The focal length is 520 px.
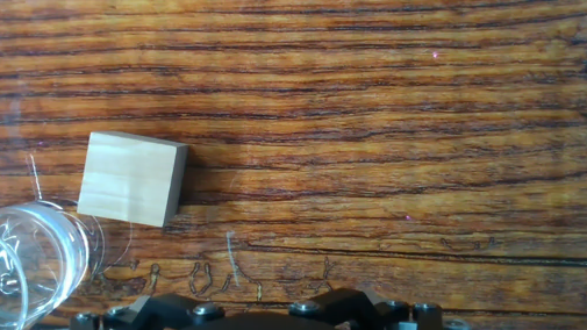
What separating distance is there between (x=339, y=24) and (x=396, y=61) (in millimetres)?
53

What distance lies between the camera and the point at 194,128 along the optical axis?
412 millimetres

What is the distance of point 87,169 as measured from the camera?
0.352 metres

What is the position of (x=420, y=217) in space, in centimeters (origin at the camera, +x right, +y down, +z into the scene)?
(9.9, 4.1, 42.1)

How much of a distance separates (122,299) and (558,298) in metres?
0.340

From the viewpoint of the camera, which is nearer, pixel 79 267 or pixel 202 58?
pixel 79 267

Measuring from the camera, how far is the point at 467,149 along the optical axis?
422 mm

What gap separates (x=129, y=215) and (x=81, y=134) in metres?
0.096

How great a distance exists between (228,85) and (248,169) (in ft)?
0.224

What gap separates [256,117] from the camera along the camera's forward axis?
1.359 ft

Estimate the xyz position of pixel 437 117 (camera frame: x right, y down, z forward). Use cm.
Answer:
(11.3, -3.7, 42.1)

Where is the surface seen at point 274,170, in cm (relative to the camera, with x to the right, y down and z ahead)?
(-1.5, 0.4, 41.6)

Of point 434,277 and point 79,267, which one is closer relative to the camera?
point 79,267

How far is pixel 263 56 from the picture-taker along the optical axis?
41.3cm

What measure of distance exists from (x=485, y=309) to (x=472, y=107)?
0.158 m

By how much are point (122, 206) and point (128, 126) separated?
0.082m

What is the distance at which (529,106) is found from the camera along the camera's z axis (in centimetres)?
42.3

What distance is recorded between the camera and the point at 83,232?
40.2 centimetres

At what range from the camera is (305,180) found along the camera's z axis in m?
0.417

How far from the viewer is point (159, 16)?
1.338 ft

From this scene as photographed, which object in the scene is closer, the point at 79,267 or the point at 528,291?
the point at 79,267
